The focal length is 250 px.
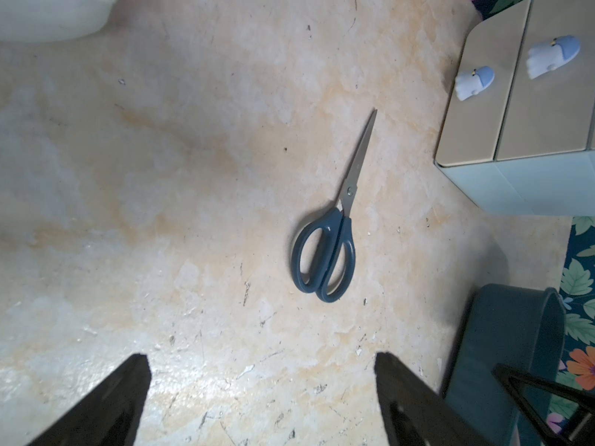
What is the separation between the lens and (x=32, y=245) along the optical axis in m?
0.107

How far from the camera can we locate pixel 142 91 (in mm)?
132

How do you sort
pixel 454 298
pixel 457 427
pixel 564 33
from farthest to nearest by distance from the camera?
pixel 454 298 → pixel 564 33 → pixel 457 427

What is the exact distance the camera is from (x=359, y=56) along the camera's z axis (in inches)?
8.92

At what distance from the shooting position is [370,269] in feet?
0.826

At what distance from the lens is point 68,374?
118 mm

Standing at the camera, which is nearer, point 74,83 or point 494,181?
point 74,83

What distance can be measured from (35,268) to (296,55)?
0.674 ft

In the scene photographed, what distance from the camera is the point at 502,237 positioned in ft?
1.408

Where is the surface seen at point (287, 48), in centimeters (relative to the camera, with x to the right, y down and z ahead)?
(-0.9, -12.0, 18.4)

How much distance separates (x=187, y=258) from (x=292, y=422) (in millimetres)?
160

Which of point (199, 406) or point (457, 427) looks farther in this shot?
point (199, 406)

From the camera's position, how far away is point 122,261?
0.130m

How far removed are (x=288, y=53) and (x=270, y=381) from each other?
23.4cm

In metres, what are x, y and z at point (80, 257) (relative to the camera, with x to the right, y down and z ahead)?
(-0.114, 0.017, 0.119)

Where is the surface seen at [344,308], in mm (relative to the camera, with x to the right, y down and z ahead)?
(42, 73, 235)

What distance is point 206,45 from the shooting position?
0.494ft

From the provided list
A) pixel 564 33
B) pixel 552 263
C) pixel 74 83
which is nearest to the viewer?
pixel 74 83

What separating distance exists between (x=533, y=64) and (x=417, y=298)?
22.9 cm

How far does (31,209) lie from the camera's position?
106mm

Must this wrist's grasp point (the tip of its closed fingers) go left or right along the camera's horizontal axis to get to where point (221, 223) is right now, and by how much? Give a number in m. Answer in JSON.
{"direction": "left", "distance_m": 0.041}

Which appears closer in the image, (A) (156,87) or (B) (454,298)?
(A) (156,87)

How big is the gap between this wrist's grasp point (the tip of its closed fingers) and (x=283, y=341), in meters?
0.110

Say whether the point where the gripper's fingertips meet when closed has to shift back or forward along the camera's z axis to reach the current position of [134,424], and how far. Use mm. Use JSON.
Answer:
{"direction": "back", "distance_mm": 18}

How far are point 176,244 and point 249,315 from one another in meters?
0.072

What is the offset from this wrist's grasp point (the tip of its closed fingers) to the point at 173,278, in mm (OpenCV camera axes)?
(-66, -19, 52)
